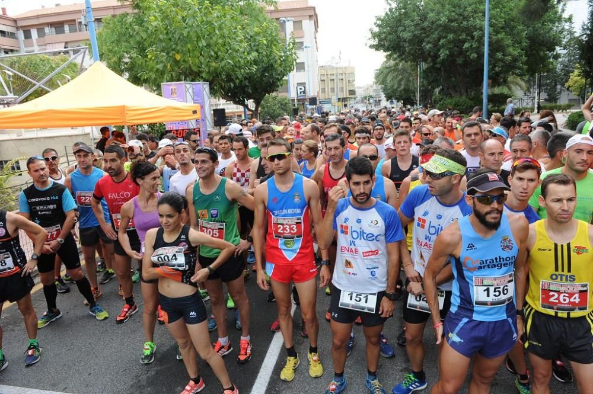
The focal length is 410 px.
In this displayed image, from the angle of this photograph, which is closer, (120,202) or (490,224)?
(490,224)

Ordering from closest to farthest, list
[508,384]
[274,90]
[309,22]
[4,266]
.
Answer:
[508,384]
[4,266]
[274,90]
[309,22]

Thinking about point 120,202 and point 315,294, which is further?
point 120,202

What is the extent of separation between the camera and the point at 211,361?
3.35 metres

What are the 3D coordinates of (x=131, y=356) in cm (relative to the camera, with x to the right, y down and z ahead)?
(-171, 166, 421)

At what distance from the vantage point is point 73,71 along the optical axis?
3381 centimetres

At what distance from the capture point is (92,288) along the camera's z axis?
570 centimetres

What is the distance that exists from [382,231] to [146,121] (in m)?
6.34

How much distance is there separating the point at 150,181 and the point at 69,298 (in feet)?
8.95

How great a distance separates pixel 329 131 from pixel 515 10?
17.6 m

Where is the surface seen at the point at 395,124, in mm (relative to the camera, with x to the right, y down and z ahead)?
(3208, -2370, 13227)

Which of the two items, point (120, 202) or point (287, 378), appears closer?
point (287, 378)

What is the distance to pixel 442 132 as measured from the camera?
25.7 feet

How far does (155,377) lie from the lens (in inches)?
151

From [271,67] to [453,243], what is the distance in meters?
22.4

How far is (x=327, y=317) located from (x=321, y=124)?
943 cm

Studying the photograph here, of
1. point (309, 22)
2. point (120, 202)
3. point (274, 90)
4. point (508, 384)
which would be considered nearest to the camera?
point (508, 384)

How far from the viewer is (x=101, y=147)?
1034cm

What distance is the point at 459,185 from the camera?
134 inches

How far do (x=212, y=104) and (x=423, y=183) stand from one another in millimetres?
51291

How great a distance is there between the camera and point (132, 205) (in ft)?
14.3

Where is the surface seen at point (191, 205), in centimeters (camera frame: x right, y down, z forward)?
(-111, 9, 429)

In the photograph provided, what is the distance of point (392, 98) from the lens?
5944 centimetres
